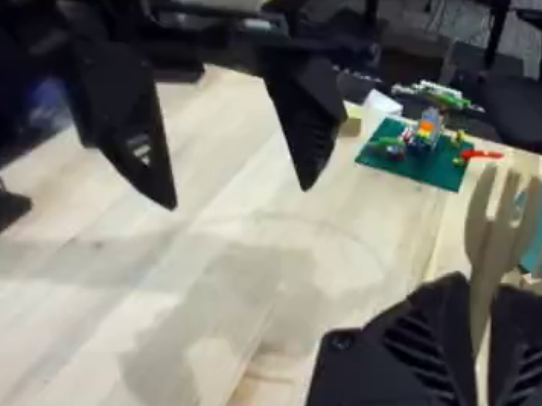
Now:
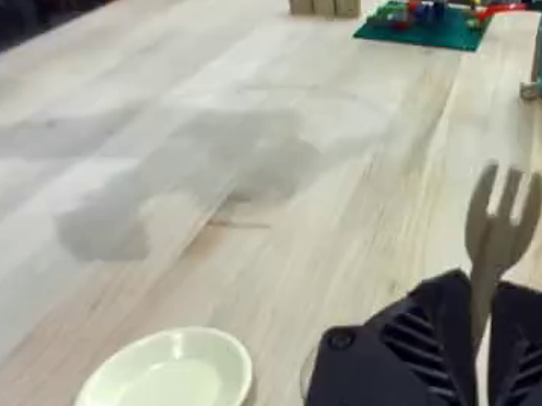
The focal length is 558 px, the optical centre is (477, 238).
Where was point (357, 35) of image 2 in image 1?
[358, 161]
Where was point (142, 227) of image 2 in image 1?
[191, 374]
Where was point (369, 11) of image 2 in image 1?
[368, 131]
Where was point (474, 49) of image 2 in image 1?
[456, 189]
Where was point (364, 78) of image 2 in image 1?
[365, 215]
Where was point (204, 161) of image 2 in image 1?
[236, 304]
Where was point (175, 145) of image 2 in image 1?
[209, 281]
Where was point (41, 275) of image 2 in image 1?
out of view
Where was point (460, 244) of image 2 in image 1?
out of view
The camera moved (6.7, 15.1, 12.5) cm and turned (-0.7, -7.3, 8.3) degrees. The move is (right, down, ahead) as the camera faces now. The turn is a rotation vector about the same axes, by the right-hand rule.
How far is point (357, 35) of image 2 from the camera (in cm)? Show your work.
Match in image 1: (358, 161)
Lens distortion: small
With the camera's turn undone = (358, 161) rotated by (0.7, 7.3, -8.3) degrees = (420, 168)
Shift in y = 168 - 35 = 133 px
Pixels from centre = 168 - 238 = -70 px
Depth = (focal length × move down - pixels from centre × move ahead) / shift = (558 × 15.1 - (-70) × 12.5) / 133 = (8425.8 - (-875)) / 133 = 9300.8 / 133 = 69.9 cm
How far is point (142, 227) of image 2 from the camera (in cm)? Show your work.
Match in image 1: (191, 374)
Lens distortion: small
With the camera's turn undone = (191, 374) rotated by (0.7, 7.3, -8.3) degrees = (297, 393)
Shift in y = 393 - 227 = 166 px
Pixels from centre = 393 - 238 = 155 px
Depth = (focal length × move down - pixels from centre × move ahead) / shift = (558 × 15.1 - 155 × 12.5) / 166 = (8425.8 - 1937.5) / 166 = 6488.3 / 166 = 39.1 cm
